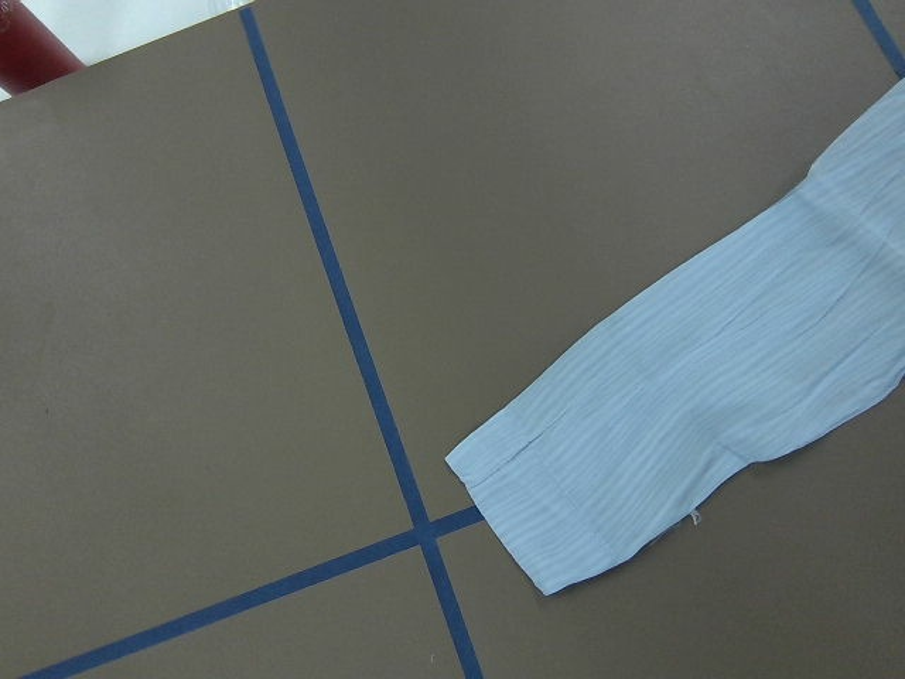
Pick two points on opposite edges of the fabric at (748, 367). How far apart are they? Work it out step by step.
Actual size ≈ 12.7 cm
Endpoints: (672, 272), (807, 441)
Apparent size = √((807 - 672)² + (441 - 272)²) = 216 px
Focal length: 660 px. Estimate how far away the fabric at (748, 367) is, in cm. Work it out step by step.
Depth = focal length × actual size / apparent size = 660 × 12.7 / 216 = 38.8 cm
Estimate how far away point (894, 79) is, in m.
0.431
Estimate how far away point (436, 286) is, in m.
0.427
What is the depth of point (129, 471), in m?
0.417
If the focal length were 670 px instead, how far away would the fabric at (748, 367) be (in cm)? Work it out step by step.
Depth = focal length × actual size / apparent size = 670 × 12.7 / 216 = 39.4 cm
